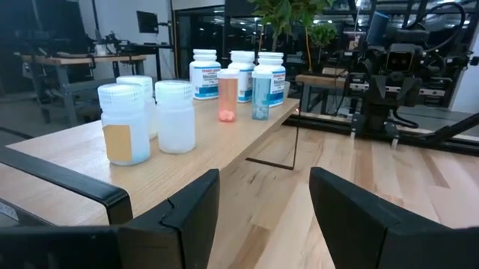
The pale small bottle at (x=174, y=90) lies at roughly 19.3 cm from the camera.
In the tool frame, the up-or-down offset from the tool line to the pale small bottle at (x=174, y=90) is 2.5 cm up.
To reach the pale small bottle at (x=174, y=90), the hand has to go left.
